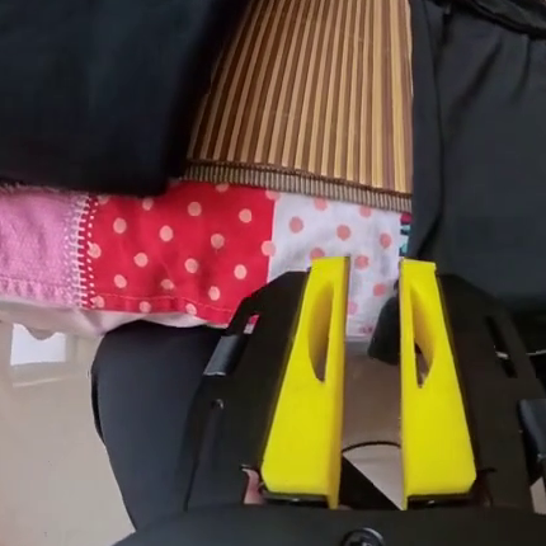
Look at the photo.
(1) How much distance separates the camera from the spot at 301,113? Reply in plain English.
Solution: The estimated depth of the spot at 301,113 from the camera is 21.7 centimetres.
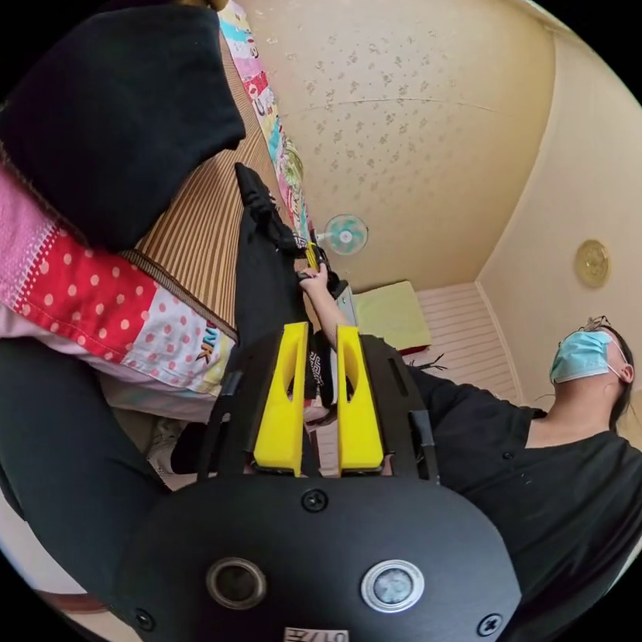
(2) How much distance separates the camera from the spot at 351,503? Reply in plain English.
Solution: The estimated depth of the spot at 351,503 from the camera is 4.3 centimetres.
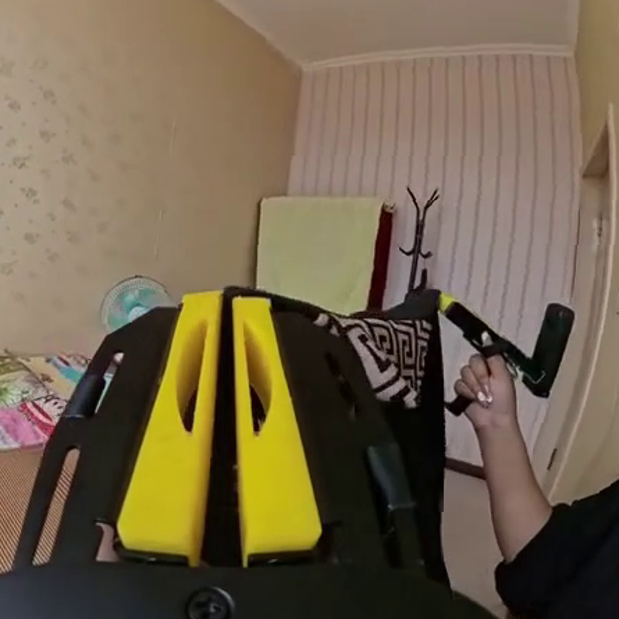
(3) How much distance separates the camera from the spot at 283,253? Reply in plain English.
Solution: The estimated depth of the spot at 283,253 from the camera is 284.2 centimetres.
